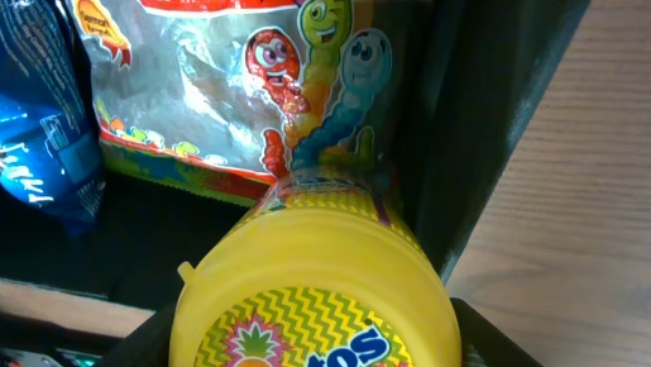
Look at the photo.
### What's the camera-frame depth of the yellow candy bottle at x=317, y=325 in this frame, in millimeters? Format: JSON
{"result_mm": 65}

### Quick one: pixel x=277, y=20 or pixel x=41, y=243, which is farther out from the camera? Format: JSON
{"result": "pixel x=41, y=243"}

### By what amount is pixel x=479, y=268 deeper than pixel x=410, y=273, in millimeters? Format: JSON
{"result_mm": 161}

